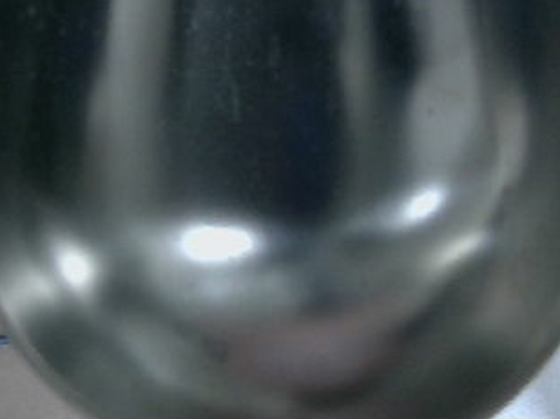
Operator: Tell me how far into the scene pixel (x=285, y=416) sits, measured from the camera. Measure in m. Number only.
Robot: 0.106
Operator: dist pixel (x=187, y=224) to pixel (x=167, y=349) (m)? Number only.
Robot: 0.017
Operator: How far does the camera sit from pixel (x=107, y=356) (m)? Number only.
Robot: 0.107
